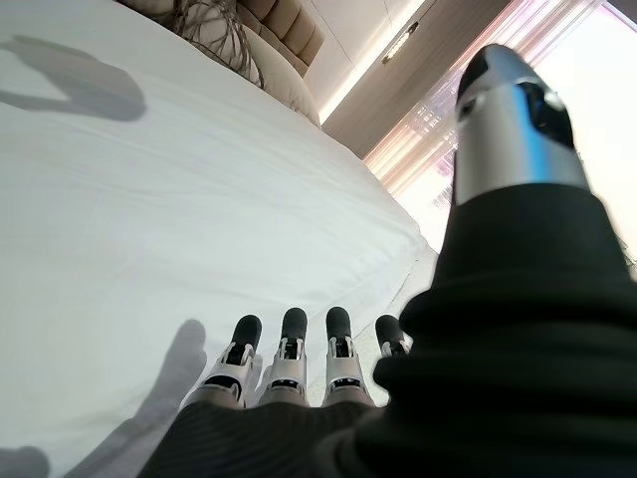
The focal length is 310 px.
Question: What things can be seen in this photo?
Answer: A robot hand is over a bed with a sheet, with pillows, a padded headboard, a wall and a curtained window beyond.

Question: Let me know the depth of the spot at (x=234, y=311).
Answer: Estimated at 0.21 m.

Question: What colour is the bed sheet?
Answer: The bed sheet is white.

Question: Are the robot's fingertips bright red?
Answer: No, they are black.

